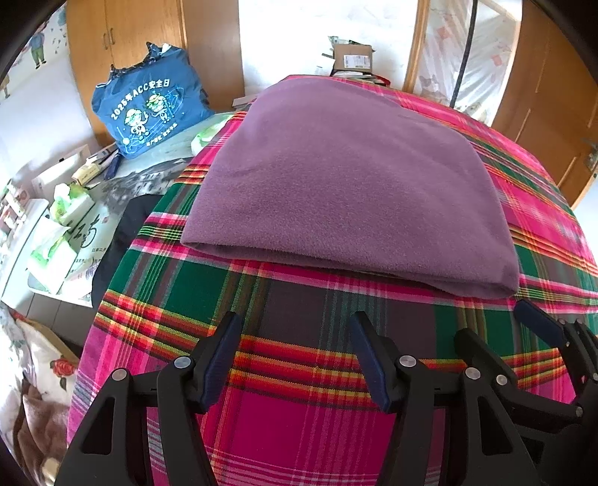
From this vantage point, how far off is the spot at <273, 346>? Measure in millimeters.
119 mm
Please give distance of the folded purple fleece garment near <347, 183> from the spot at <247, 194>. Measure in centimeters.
5 cm
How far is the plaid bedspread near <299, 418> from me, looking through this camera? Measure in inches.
4 in
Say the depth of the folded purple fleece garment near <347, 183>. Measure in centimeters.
12 cm
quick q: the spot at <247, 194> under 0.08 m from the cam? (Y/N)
N
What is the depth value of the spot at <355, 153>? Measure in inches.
5 in
